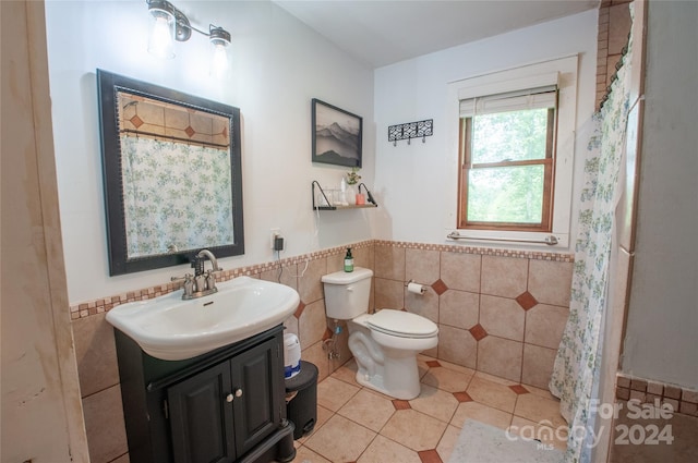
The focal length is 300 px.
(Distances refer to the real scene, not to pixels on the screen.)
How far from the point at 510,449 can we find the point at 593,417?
0.78 meters

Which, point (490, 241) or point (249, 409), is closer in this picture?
point (249, 409)

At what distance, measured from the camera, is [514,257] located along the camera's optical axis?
212cm

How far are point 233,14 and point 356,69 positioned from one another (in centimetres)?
111

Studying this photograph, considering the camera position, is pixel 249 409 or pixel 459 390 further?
pixel 459 390

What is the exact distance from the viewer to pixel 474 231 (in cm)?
223

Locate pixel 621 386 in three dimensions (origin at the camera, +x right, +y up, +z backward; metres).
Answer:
(0.49, -0.28, -0.54)

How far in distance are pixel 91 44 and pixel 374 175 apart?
1.99 metres

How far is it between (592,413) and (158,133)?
1966 mm

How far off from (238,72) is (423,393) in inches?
89.6

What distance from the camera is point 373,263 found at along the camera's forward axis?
8.94 feet

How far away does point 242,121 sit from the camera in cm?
159

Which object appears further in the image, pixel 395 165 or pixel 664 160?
pixel 395 165

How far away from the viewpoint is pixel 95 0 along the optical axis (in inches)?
42.3

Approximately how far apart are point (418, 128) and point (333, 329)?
5.65 feet

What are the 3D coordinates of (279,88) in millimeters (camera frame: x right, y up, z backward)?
(-414, 855, -1797)

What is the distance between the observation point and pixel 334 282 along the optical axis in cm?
209

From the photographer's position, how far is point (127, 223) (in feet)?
3.89

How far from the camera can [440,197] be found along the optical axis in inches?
93.4

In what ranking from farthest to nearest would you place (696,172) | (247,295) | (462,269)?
(462,269) → (247,295) → (696,172)

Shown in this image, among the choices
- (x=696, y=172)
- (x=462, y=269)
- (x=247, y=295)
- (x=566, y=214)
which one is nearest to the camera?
(x=696, y=172)

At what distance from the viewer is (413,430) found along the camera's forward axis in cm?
172

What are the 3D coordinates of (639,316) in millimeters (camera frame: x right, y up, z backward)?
(504, -147, -521)
